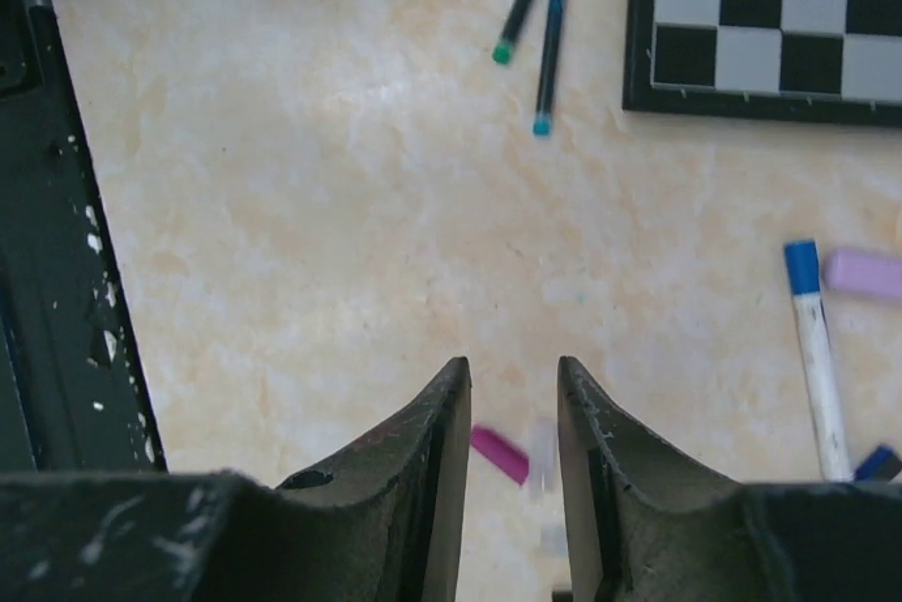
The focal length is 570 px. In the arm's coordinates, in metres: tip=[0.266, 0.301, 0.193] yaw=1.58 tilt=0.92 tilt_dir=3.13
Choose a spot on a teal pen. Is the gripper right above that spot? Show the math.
Teal pen: at (551, 50)
Going straight down, the gripper lands at: (510, 345)
Offset right in the image ≈ 0.022 m
Offset up in the image ≈ 0.171 m
Image right, in the arm's axes = (cos(yaw), sin(yaw)) = (cos(1.58), sin(1.58)) = (-0.009, 1.000)
Image up, in the arm's axes = (-sin(yaw), cos(yaw)) = (-1.000, -0.009)
Move = offset right × image right + offset up × image up = 0.022 × (-0.009, 1.000) + 0.171 × (-1.000, -0.009) = (-0.171, 0.020) m
New position = tip + move = (0.266, 0.301) + (-0.171, 0.020) = (0.095, 0.321) m
Length of the move = √((-0.171)² + 0.020²) = 0.172 m
Lined up (within 0.02 m)? 0.172 ≥ 0.02, so no
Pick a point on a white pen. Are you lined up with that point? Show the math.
White pen: at (800, 252)
Going straight down, the gripper lands at: (510, 345)
Offset right in the image ≈ 0.163 m
Offset up in the image ≈ 0.052 m
Image right, in the arm's axes = (cos(yaw), sin(yaw)) = (cos(1.58), sin(1.58)) = (-0.009, 1.000)
Image up, in the arm's axes = (-sin(yaw), cos(yaw)) = (-1.000, -0.009)
Move = offset right × image right + offset up × image up = 0.163 × (-0.009, 1.000) + 0.052 × (-1.000, -0.009) = (-0.053, 0.163) m
New position = tip + move = (0.266, 0.301) + (-0.053, 0.163) = (0.213, 0.464) m
Length of the move = √((-0.053)² + 0.163²) = 0.171 m
Lined up (within 0.02 m)? 0.171 ≥ 0.02, so no
